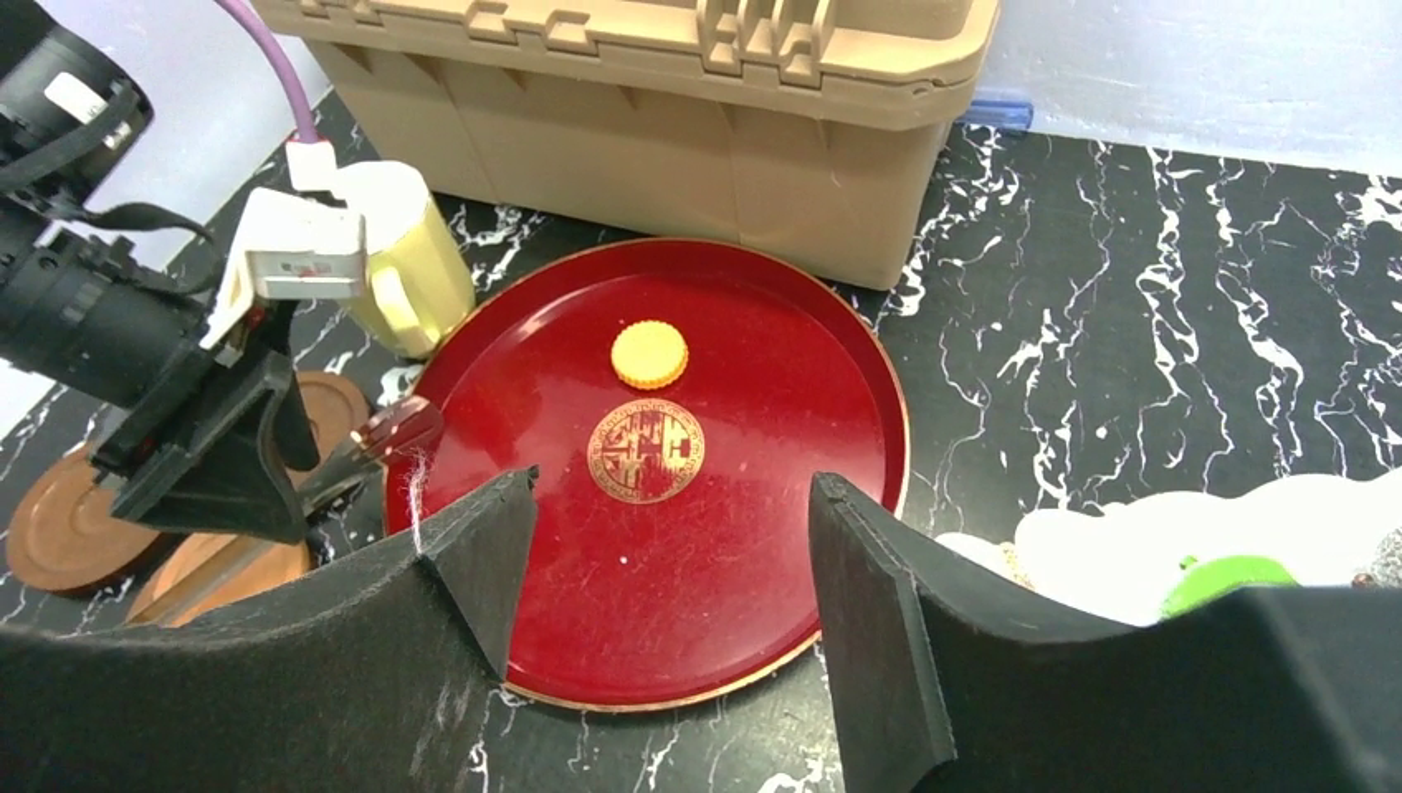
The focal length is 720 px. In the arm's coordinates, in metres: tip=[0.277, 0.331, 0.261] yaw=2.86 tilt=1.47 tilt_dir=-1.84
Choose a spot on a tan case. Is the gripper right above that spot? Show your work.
Tan case: pixel (733, 119)
Where the gripper would land: (754, 716)
Offset right in the image ≈ 0.013 m (measured parallel to the ground, though from here the point appears left of the landing spot)
Offset up in the image ≈ 0.278 m
Image right, in the arm's axes = (cos(yaw), sin(yaw)) = (cos(2.86), sin(2.86)) = (-0.961, 0.278)
Image up, in the arm's axes = (-sin(yaw), cos(yaw)) = (-0.278, -0.961)
Move = offset right × image right + offset up × image up = 0.013 × (-0.961, 0.278) + 0.278 × (-0.278, -0.961) = (-0.090, -0.264) m
Goal = tip + move = (0.277, 0.331) + (-0.090, -0.264) = (0.187, 0.067) m
Distance to move = √((-0.090)² + (-0.264)²) = 0.279 m
Lined up (within 0.02 m)? 0.279 ≥ 0.02, so no
